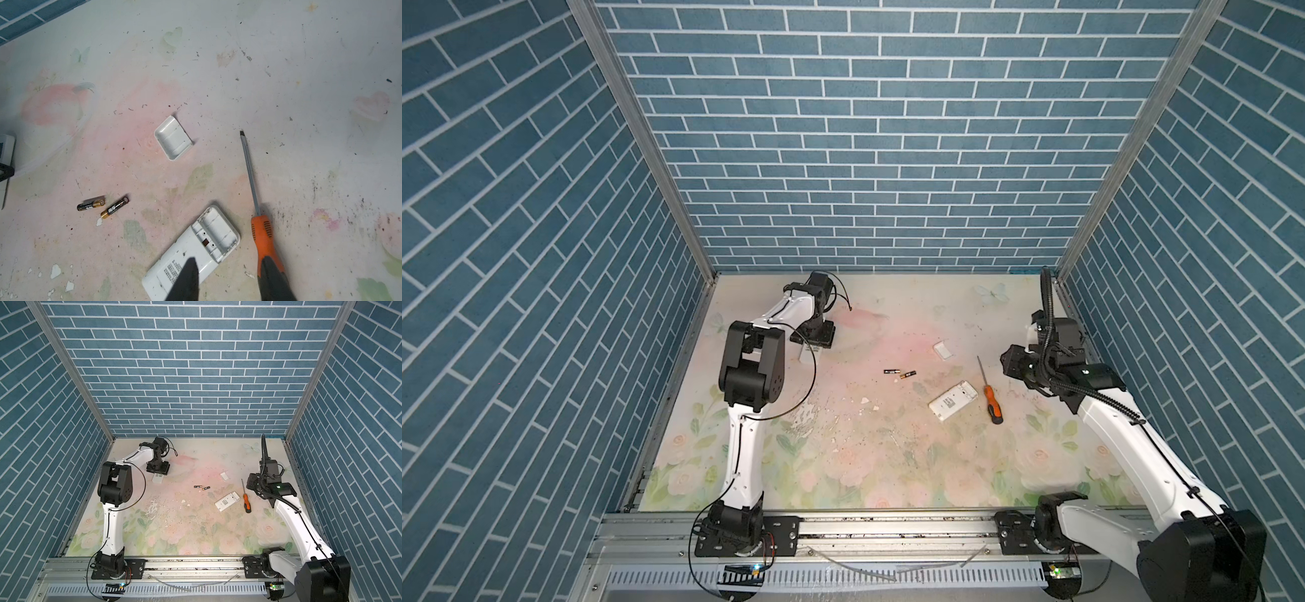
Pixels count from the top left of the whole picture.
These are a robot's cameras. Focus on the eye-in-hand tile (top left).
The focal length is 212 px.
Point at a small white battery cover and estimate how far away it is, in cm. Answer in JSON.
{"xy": [173, 137], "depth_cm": 30.4}
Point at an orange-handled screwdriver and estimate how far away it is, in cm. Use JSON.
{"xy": [262, 236], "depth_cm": 22.7}
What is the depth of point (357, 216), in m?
0.226
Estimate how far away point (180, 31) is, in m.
0.343
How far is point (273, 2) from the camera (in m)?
0.304
